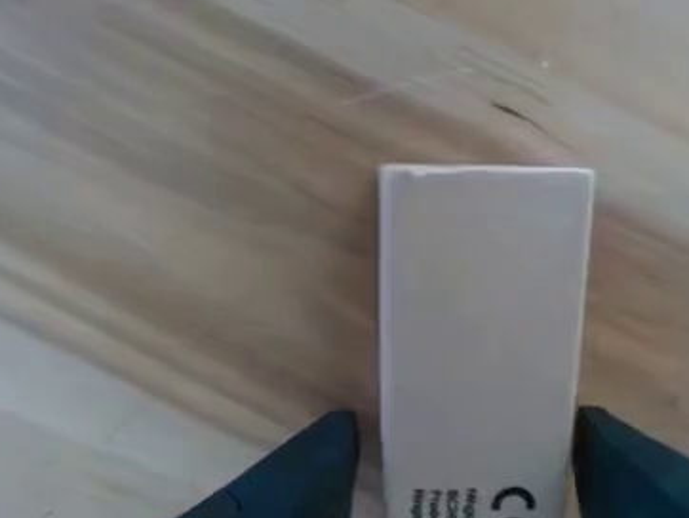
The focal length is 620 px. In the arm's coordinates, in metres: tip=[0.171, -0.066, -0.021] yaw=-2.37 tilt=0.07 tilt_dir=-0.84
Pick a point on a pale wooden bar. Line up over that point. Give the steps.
Pale wooden bar: pixel (486, 311)
Spot straight below the gripper: (466, 434)
Gap right in the picture ≈ 0.000 m
Gap up in the picture ≈ 0.026 m
Picture right, in the arm's axes = (cos(yaw), sin(yaw)) = (cos(-2.37), sin(-2.37)) = (-0.717, -0.697)
Picture up, in the arm's axes = (-sin(yaw), cos(yaw)) = (0.697, -0.717)
Move = gap right × picture right + gap up × picture up = 0.000 × (-0.717, -0.697) + 0.026 × (0.697, -0.717) = (0.018, -0.019) m
Target = tip + move = (0.171, -0.066) + (0.018, -0.019) = (0.189, -0.085) m
Length of the move = √(0.018² + (-0.019)²) = 0.026 m
Lined up before the move (within 0.02 m)? 0.026 ≥ 0.02, so no
